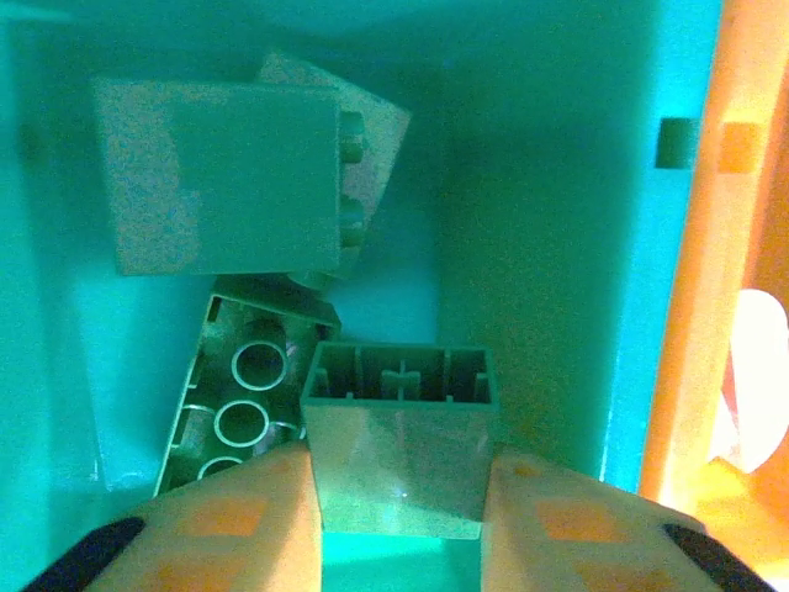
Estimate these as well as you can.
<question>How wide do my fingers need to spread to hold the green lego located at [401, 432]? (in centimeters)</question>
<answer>It's about 3.1 centimeters across.</answer>
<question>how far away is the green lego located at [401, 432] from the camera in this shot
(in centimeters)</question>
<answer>Maybe 7.7 centimeters.</answer>
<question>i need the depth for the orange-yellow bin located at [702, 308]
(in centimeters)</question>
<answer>It's 7.9 centimeters away.</answer>
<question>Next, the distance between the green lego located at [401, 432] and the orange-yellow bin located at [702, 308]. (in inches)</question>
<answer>2.1 inches or so.</answer>
